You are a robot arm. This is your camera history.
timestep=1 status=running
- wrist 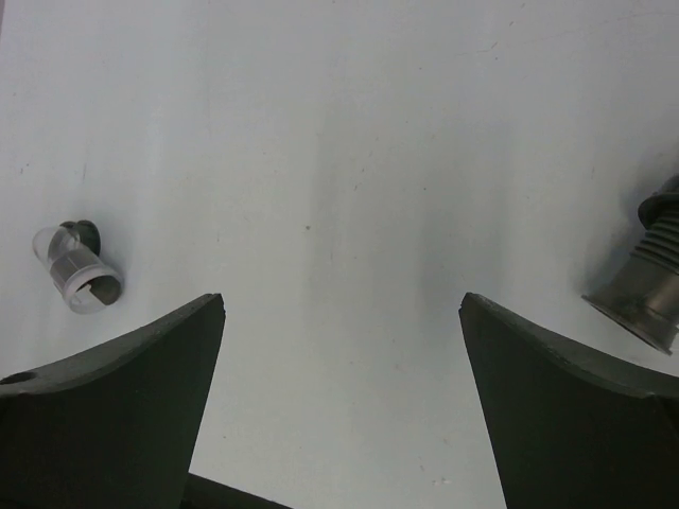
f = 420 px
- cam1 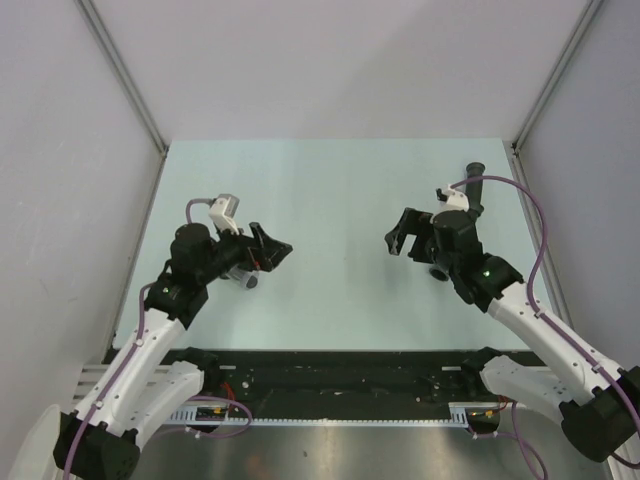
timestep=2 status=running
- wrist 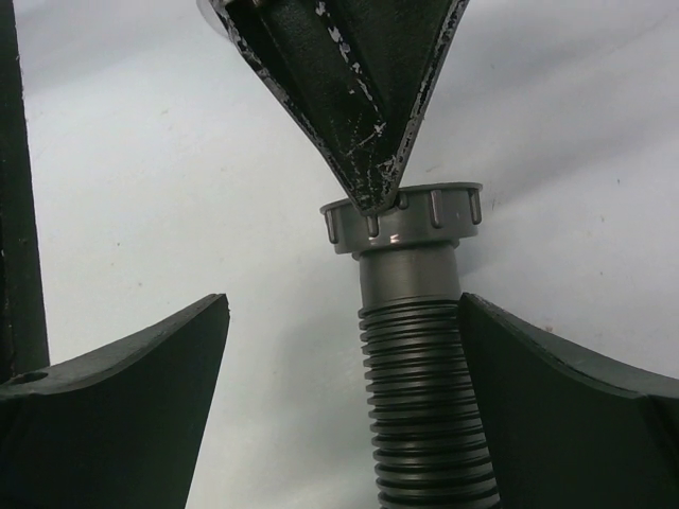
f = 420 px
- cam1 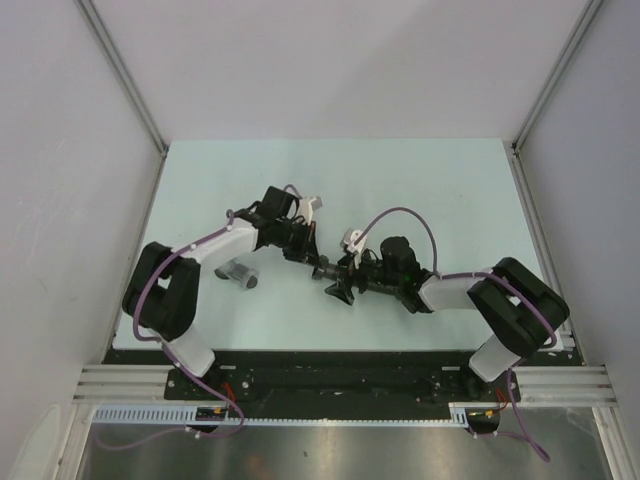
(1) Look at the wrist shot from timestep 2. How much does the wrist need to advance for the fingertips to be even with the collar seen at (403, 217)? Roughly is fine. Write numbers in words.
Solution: twenty-four millimetres
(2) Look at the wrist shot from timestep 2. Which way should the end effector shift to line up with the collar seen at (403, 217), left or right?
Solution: right
